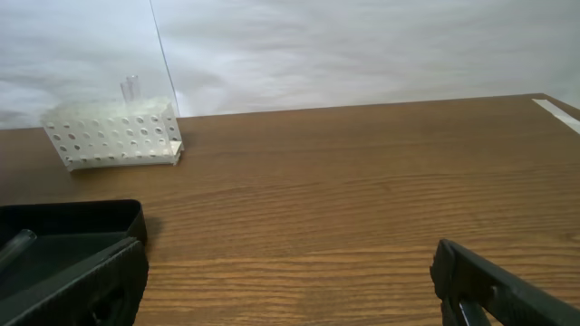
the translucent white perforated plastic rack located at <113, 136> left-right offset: left 27 cm
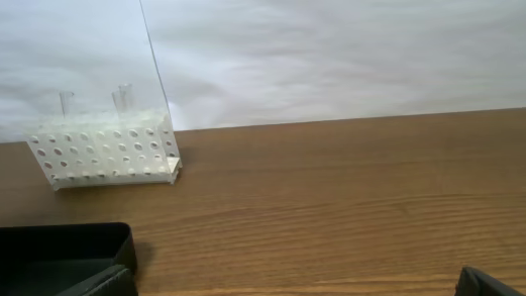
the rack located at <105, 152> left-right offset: left 26 cm
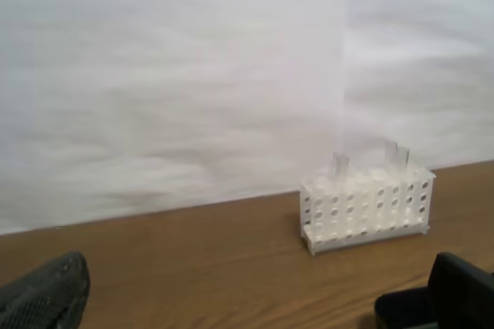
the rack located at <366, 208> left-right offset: right 13 cm
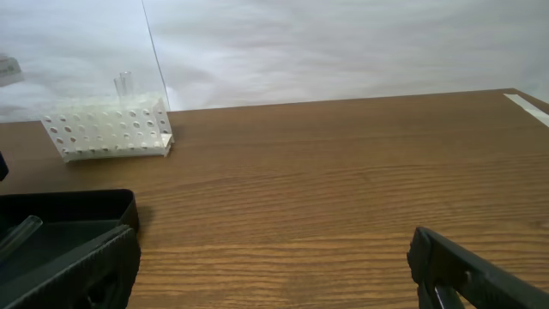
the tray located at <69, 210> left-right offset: left 25 cm
